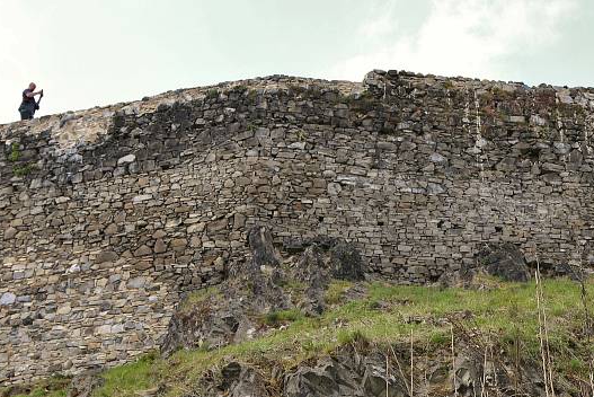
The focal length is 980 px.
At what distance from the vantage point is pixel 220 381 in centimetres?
1323

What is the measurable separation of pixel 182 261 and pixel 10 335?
144 inches

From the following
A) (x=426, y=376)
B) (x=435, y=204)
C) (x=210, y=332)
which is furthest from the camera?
(x=435, y=204)

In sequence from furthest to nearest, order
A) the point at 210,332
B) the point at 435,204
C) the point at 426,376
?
the point at 435,204 → the point at 210,332 → the point at 426,376

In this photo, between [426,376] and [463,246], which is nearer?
[426,376]

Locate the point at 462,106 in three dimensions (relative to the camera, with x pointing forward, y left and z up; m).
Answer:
(20.25, -3.44, 1.91)

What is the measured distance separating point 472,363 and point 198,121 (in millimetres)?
9201

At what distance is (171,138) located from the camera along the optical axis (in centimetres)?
1990

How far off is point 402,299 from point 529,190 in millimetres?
4375

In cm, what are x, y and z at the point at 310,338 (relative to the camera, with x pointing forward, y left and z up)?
(1406, -19, -201)

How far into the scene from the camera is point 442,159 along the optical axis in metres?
19.7

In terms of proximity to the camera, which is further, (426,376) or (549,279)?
(549,279)

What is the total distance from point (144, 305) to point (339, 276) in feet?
12.2

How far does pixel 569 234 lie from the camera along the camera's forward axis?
19.4 m

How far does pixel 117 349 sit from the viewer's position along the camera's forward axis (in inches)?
709

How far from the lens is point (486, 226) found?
19.2 metres

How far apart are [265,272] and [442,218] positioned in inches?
155

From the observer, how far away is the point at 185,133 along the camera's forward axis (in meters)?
19.8

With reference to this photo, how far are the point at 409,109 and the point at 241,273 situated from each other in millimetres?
5162

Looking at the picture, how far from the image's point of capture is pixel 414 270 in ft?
60.7

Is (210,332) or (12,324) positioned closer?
(210,332)

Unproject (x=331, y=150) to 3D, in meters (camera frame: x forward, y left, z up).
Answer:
(19.41, -0.69, 0.95)

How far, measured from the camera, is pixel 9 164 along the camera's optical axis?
2104 cm
